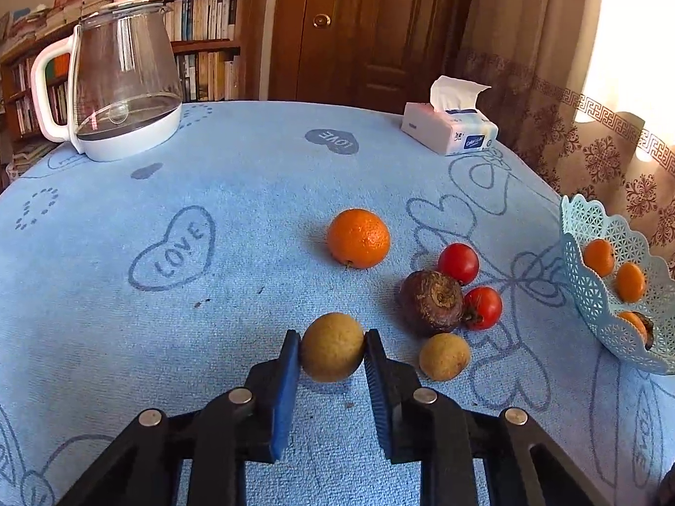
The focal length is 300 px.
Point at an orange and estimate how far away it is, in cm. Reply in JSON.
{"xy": [358, 237], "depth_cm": 17.9}
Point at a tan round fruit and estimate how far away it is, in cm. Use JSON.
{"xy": [331, 350], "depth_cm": 10.8}
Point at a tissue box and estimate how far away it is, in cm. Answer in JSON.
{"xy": [454, 130], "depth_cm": 33.9}
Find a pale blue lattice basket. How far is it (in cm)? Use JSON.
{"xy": [585, 222], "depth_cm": 24.4}
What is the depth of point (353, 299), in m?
0.181
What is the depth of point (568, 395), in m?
0.139
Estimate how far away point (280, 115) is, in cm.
38.6
